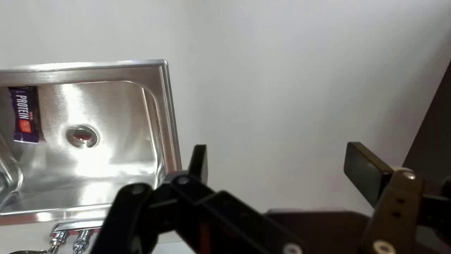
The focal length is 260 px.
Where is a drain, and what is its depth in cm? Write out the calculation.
Location: (80, 134)
Opposite edges: (66, 136), (96, 136)
Apparent span = 96 − 66 = 30 px
Physical span ≈ 6.9 cm
Depth = focal length × physical span ÷ apparent span = 260 × 6.9 ÷ 30 = 59.8 cm
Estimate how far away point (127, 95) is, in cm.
57.1
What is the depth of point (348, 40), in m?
0.444
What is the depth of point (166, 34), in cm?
40.8
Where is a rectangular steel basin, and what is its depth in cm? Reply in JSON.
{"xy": [105, 99], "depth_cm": 57.1}
